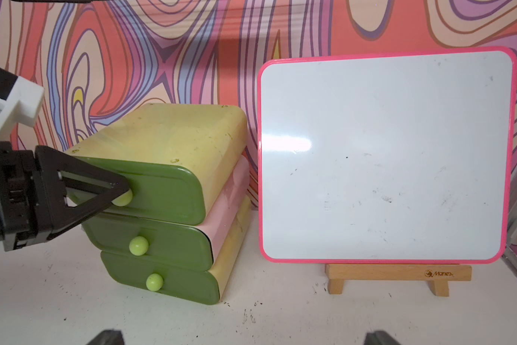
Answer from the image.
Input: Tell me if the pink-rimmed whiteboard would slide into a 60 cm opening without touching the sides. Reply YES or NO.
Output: YES
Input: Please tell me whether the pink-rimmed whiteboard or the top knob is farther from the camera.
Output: The pink-rimmed whiteboard is the more distant one.
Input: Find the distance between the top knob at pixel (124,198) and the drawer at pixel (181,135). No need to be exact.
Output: approx 10 cm
